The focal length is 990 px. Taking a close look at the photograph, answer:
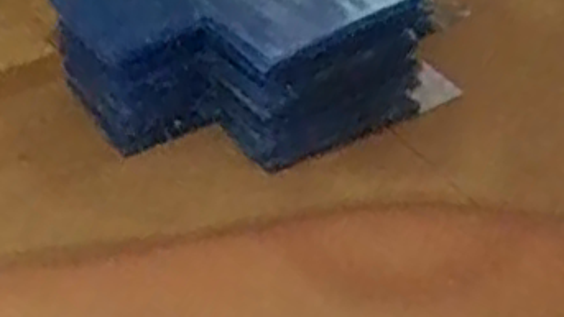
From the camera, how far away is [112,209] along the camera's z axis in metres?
0.417

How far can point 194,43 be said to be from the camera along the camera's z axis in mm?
425

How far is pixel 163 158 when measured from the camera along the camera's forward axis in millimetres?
434

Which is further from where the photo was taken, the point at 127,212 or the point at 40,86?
the point at 40,86

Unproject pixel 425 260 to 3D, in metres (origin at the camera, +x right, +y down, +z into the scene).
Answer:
(0.041, 0.030, 0.286)

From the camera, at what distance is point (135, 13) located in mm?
436

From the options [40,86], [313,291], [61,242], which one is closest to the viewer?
[313,291]

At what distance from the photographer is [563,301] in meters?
0.286

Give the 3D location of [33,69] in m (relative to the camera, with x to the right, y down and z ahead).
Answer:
(-0.125, -0.045, 0.493)

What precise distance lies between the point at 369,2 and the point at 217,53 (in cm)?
6.9

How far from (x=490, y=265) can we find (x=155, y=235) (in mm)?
169

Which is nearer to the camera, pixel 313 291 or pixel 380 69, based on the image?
pixel 313 291

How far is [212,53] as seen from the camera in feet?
1.390

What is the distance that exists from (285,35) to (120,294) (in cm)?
16.6

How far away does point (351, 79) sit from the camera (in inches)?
16.91

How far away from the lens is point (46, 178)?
436 millimetres

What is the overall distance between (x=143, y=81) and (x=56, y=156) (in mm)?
54

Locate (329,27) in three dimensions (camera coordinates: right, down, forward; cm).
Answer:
(2.0, -5.5, 41.4)

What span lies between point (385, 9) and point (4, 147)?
0.606 ft

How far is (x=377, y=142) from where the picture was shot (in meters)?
0.446

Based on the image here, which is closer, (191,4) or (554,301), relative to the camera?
(554,301)

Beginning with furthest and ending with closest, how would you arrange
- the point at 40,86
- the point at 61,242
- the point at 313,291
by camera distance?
the point at 40,86 > the point at 61,242 > the point at 313,291

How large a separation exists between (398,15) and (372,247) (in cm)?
17.1
